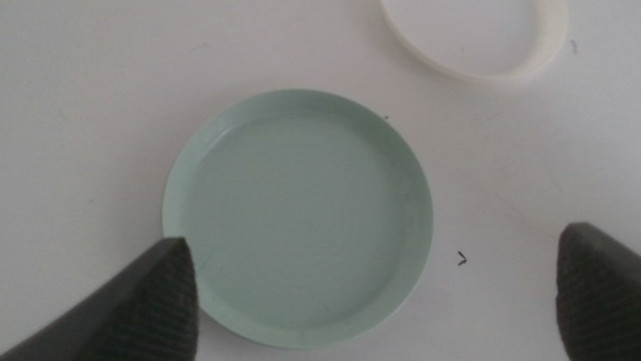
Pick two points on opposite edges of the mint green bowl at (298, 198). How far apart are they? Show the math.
True size ≈ 20.0 cm
Edges: (241, 101), (359, 332)
Size in pixels = sqrt((359 - 241)^2 + (332 - 101)^2) = 259 px
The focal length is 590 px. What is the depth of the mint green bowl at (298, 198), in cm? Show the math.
Distance = focal length * true size / size in pixels = 590 * 20.0 / 259 = 45.6 cm
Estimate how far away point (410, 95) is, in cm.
52.5
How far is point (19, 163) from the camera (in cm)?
41.6
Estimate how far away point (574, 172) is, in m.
0.530
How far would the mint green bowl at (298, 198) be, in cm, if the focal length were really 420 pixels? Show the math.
Distance = focal length * true size / size in pixels = 420 * 20.0 / 259 = 32.4 cm
